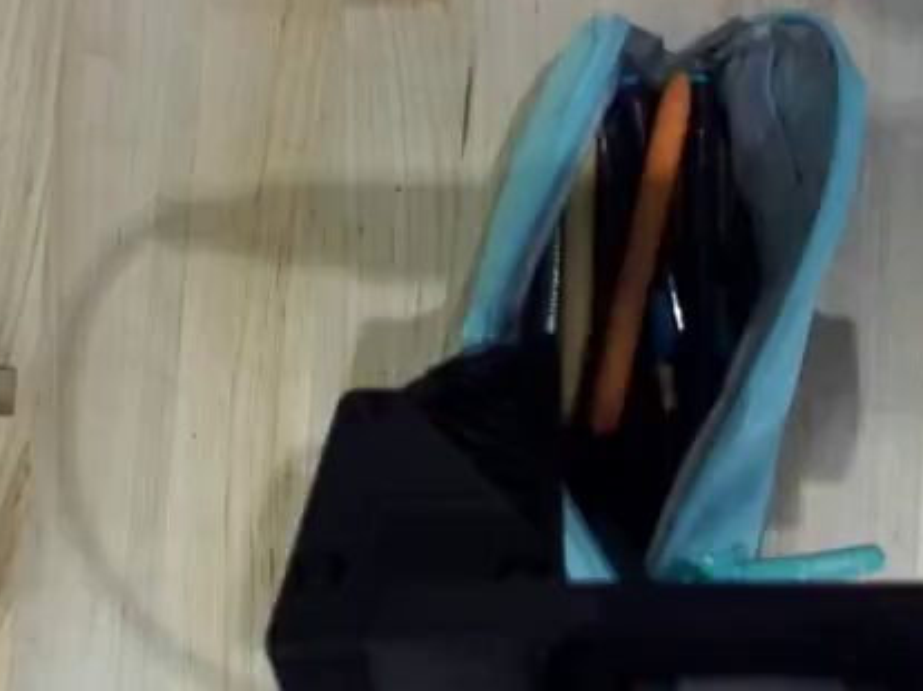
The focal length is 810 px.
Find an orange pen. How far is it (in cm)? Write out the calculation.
Position in the image: (672, 114)
Opposite edges: (599, 433), (682, 74)
Size in pixels = √((682 - 599)² + (433 - 74)²) = 368 px
Real size ≈ 11.4 cm
Depth = focal length · real size / size in pixels = 810 · 11.4 / 368 = 25.1 cm
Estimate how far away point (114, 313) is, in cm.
27.6
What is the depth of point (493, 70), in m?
0.292
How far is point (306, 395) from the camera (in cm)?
28.4
